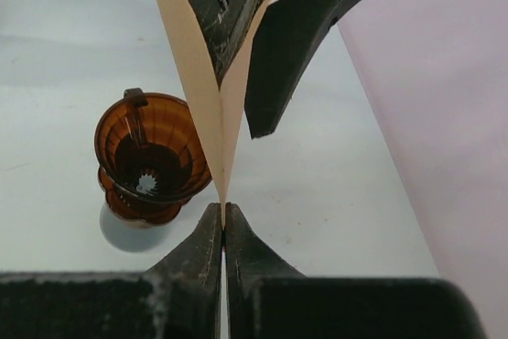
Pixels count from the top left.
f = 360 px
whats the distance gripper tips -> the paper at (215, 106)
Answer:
About 4.4 cm
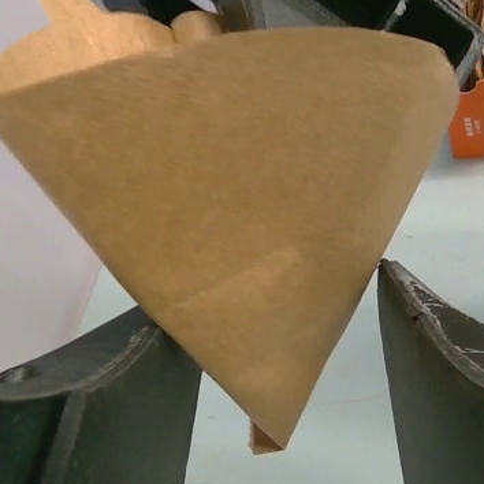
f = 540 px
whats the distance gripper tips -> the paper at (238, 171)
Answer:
About 5.6 cm
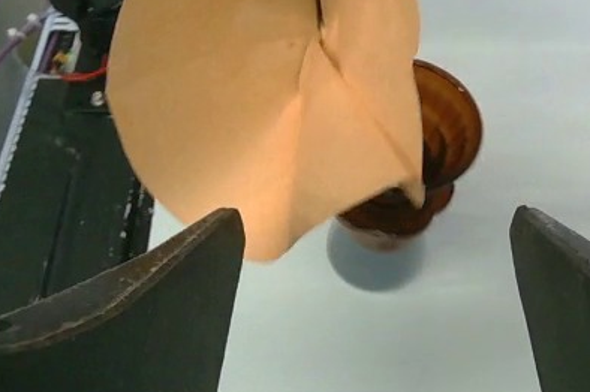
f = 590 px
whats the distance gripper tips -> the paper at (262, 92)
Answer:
About 7.0 cm
